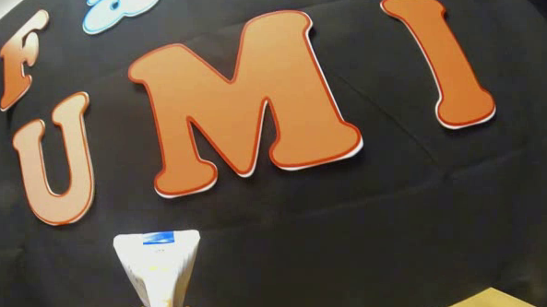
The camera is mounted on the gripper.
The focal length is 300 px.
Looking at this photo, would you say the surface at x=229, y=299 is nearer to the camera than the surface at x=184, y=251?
No.
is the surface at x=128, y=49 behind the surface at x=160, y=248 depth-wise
Yes.
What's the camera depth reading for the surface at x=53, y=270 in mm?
Looks like 476 mm.
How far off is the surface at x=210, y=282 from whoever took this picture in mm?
Looks like 444 mm.
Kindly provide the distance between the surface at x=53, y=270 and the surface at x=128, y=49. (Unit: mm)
About 594 mm apart.
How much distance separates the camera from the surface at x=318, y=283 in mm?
Maybe 427 mm.
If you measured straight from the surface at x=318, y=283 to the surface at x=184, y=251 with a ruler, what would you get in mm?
My estimate is 355 mm.
